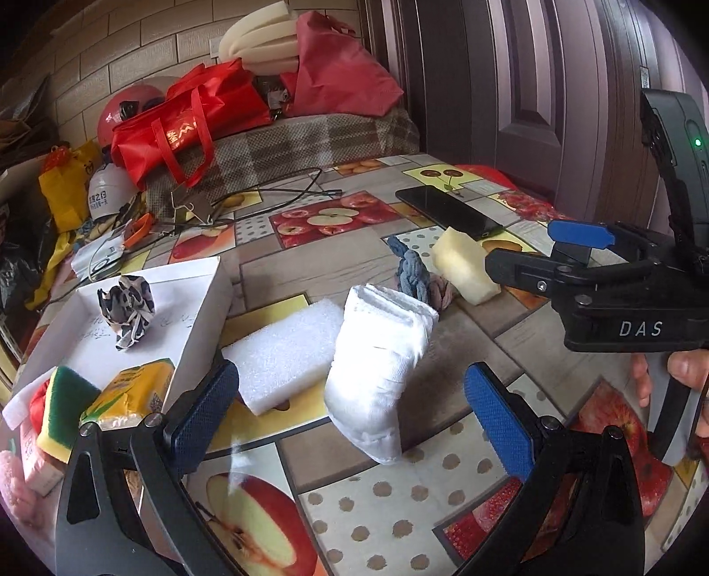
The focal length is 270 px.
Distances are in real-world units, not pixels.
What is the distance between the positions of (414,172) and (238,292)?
398 mm

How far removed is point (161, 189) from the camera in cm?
51.4

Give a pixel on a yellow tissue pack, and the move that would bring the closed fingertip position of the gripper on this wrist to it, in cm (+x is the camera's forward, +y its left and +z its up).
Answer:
[128,392], offset (-2.6, 12.2, -2.2)

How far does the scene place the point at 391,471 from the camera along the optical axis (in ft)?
0.385

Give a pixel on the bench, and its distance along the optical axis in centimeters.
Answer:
(354, 501), 10.6 centimeters

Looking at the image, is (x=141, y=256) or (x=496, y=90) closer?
(x=141, y=256)

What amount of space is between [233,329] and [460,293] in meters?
0.184

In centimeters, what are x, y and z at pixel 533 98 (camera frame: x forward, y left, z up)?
(43.9, -45.8, 48.0)

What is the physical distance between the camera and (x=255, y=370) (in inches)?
6.00

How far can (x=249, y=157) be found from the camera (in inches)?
22.23

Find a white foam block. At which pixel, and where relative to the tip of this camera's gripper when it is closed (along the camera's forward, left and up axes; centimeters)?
[283, 350], offset (3.3, 4.1, -0.3)

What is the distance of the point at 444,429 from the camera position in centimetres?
13.3

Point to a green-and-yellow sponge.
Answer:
[62,410]

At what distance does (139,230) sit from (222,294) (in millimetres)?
317

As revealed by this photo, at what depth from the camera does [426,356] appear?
0.175 meters

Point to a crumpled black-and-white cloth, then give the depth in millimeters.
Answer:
(127,308), 185 millimeters

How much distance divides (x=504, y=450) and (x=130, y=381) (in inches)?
7.64

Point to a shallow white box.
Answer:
(208,293)

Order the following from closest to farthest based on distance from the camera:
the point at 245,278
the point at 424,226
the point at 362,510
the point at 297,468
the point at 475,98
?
the point at 362,510
the point at 297,468
the point at 245,278
the point at 424,226
the point at 475,98

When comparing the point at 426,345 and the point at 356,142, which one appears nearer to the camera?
the point at 426,345

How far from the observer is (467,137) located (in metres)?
0.697

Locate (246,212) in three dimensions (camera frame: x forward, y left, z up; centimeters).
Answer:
(41.5, 17.2, 12.8)

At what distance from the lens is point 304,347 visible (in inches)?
6.51
